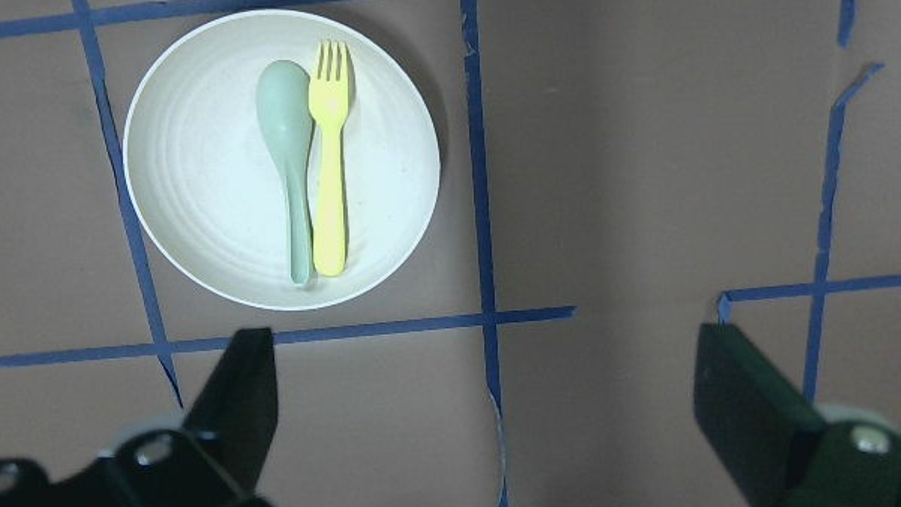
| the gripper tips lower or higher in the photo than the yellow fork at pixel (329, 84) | Lower. |
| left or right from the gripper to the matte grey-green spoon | Left. |
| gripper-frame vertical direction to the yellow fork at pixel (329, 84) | Up. |
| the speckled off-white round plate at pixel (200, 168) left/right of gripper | Left. |
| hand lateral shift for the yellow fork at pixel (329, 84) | Left 8.2 centimetres. |
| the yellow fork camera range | 43.1 centimetres. |
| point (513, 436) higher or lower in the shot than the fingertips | Lower. |
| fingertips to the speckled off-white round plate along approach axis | 30.2 centimetres. |
